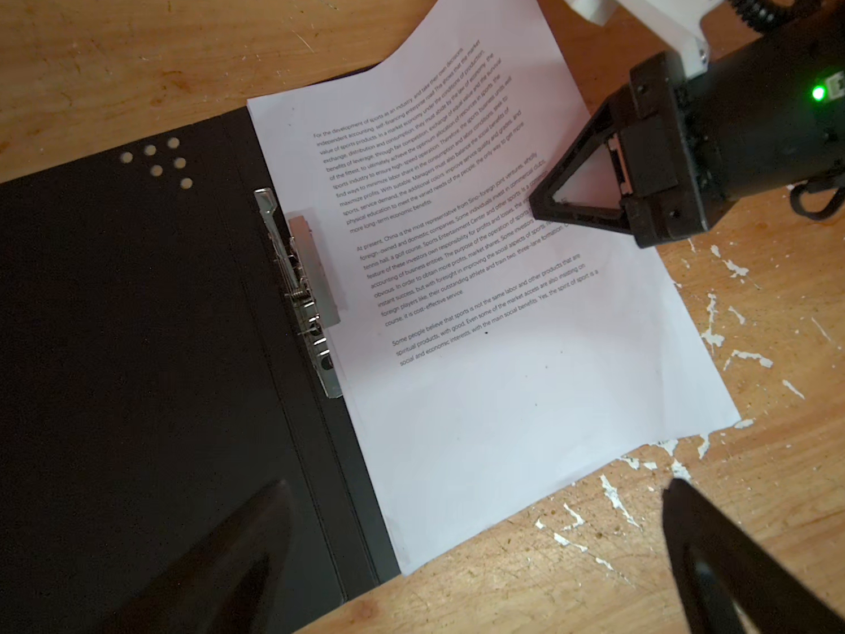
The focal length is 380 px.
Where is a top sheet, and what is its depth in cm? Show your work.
Pixel: (480, 378)
Endpoints: (375, 68), (566, 485)
Span in pixels = √((566 - 375)² + (485 - 68)²) = 459 px
Actual span ≈ 31.1 cm
Depth = focal length · actual span / span in pixels = 380 · 31.1 / 459 = 25.7 cm
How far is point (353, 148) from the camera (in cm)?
27.5
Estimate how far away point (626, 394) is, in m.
0.262
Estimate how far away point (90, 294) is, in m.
0.239
